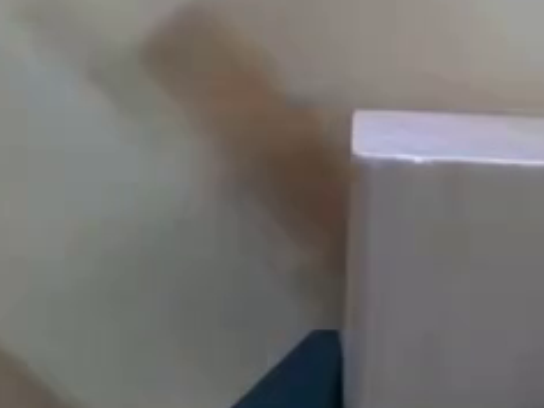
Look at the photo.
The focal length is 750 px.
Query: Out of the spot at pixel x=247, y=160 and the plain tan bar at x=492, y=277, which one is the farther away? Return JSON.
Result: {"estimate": "spot at pixel x=247, y=160"}
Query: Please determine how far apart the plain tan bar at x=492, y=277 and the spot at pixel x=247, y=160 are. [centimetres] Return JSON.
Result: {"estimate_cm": 4.6}
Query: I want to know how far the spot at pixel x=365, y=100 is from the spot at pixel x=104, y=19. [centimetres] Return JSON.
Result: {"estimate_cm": 3.7}
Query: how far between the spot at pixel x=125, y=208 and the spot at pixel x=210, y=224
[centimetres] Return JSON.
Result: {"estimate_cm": 1.2}
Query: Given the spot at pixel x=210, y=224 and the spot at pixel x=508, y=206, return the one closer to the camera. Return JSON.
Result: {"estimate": "spot at pixel x=508, y=206"}
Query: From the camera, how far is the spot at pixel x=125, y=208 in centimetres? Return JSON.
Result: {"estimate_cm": 11.2}
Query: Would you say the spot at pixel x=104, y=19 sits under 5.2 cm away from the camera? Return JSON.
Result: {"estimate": false}
